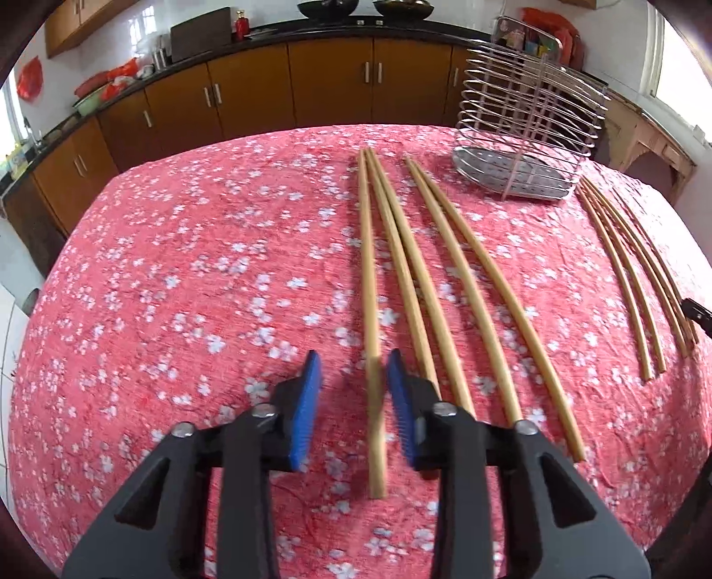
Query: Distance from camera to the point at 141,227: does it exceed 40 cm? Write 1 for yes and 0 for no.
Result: 0
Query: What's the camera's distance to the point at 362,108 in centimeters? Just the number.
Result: 112.2
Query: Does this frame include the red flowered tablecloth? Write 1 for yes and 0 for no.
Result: 1
